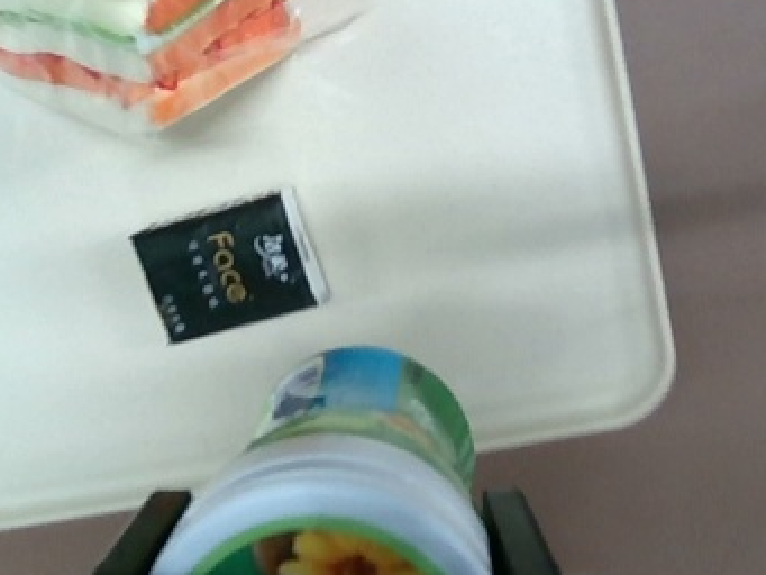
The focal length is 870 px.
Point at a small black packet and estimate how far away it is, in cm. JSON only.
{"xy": [236, 266], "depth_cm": 38.0}
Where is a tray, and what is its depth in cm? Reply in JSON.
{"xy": [450, 138], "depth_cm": 38.8}
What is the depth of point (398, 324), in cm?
41.1
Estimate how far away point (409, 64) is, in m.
0.382
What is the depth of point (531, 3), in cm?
37.0
